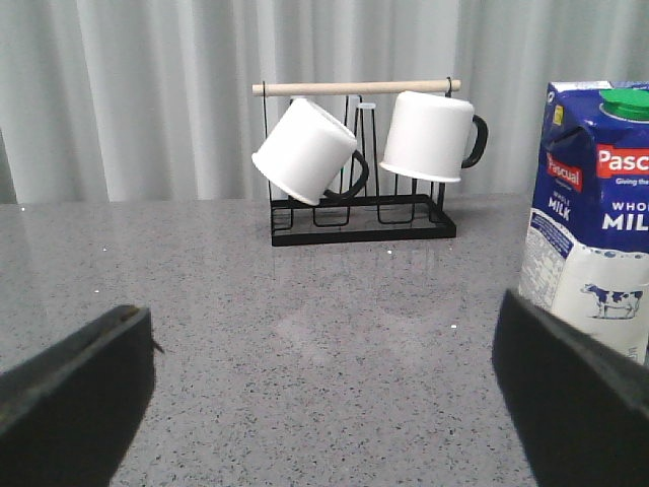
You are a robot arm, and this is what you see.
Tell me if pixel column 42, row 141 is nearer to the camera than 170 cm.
yes
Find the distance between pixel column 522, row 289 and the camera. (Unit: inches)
16 in
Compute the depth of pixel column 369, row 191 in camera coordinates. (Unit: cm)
73 cm
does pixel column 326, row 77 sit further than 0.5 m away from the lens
yes
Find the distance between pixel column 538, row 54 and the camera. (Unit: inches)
28 in
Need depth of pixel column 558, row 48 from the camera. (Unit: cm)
72 cm
